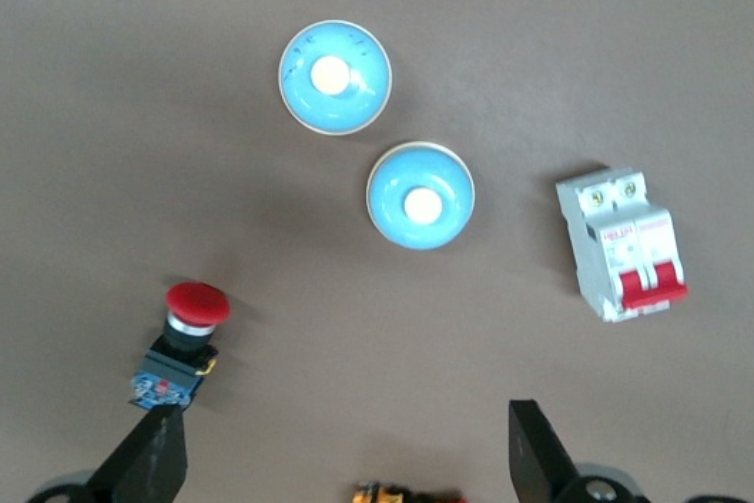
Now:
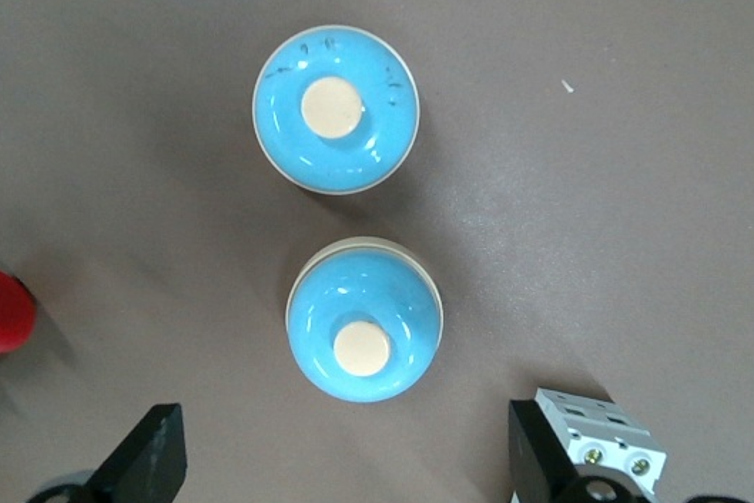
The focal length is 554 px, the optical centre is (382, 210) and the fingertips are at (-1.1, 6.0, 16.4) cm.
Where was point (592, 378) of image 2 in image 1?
[587, 159]
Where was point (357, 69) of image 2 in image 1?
[333, 45]
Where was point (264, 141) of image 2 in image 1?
[302, 118]
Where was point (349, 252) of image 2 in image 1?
[388, 159]
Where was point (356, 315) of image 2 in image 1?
[409, 189]
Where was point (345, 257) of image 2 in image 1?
[387, 162]
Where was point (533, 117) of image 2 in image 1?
[458, 14]
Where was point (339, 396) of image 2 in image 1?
[428, 245]
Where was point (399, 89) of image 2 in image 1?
[364, 43]
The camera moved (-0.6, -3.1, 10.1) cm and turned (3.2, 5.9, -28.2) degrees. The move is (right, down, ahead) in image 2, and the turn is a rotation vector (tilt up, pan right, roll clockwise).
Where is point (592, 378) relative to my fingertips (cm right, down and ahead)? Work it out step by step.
In image 1: (587, 159)
Lens distortion: small
With the camera's turn undone = (587, 159) rotated by (-3.2, -5.9, 28.2) degrees = (519, 276)
Shift in y = 276 - 378 = -102 px
Pixels from centre = 276 - 210 = 66 px
Depth = (focal length · move down - pixels from centre · move ahead) / shift = (554 · (-3.1) - 66 · 10.1) / (-102) = (-1717.4 - 666.6) / (-102) = -2384 / (-102) = 23.4 cm
Right of the camera = (x - centre x) · depth / focal length = (592 - 382) · 23.4 / 554 = 8.9 cm
Down from the camera = (y - centre y) · depth / focal length = (378 - 210) · 23.4 / 554 = 7.1 cm
From the fingertips = (right, down, depth) - fingertips = (8.9, 7.1, 23.4) - (-1.1, 6.0, 16.4) = (10.0, 1.1, 7.0) cm
Is that point where the fingertips would close? no
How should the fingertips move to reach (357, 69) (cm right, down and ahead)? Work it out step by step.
In image 1: (333, 45)
Lens distortion: small
With the camera's turn undone = (333, 45) rotated by (-3.2, -5.9, 28.2) degrees = (355, 59)
Shift in y = 59 - 69 = -10 px
Pixels from centre = 59 - 210 = -151 px
Depth = (focal length · move down - pixels from centre · move ahead) / shift = (554 · (-3.1) - (-151) · 10.1) / (-10) = (-1717.4 - (-1525.1)) / (-10) = -192.3 / (-10) = 19.2 cm
Right of the camera = (x - centre x) · depth / focal length = (357 - 382) · 19.2 / 554 = -0.9 cm
Down from the camera = (y - centre y) · depth / focal length = (69 - 210) · 19.2 / 554 = -4.9 cm
From the fingertips = (right, down, depth) - fingertips = (-0.9, -4.9, 19.2) - (-1.1, 6.0, 16.4) = (0.2, -10.9, 2.8) cm
Is that point where the fingertips would close? no
